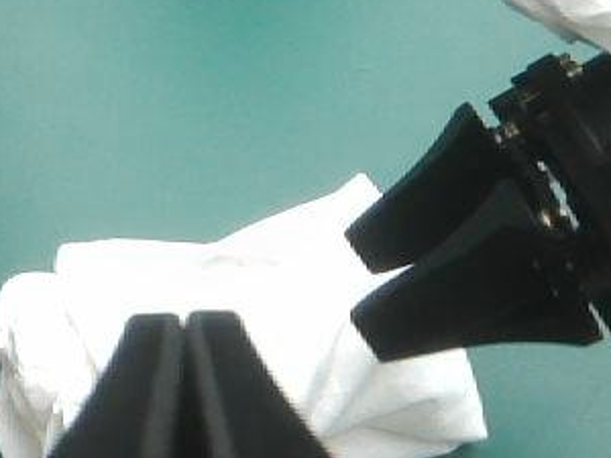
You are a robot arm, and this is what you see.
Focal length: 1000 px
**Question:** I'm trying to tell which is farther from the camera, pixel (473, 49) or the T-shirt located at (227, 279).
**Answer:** pixel (473, 49)

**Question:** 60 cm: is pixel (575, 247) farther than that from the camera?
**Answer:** no

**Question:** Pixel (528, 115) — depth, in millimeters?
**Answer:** 340 mm

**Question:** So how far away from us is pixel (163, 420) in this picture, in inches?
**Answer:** 3.6 in

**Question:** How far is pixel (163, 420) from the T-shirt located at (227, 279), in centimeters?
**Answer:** 45.5 cm

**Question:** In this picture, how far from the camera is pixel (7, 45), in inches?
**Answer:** 23.4 in

